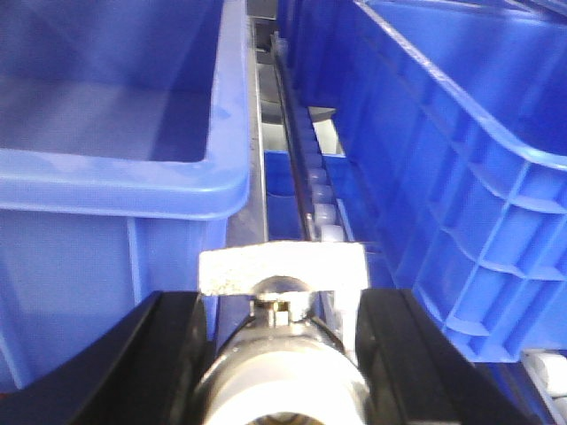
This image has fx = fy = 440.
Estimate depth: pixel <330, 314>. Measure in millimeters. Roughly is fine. 332 millimetres
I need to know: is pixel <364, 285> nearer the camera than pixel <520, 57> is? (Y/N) Y
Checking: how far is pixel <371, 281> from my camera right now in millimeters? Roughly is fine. 378 millimetres
